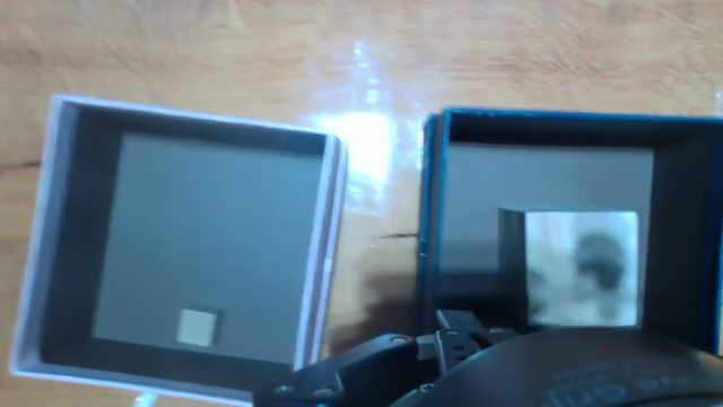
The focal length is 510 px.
The small beige cube seen at (x=199, y=328) is approximately 2.2 cm in width.
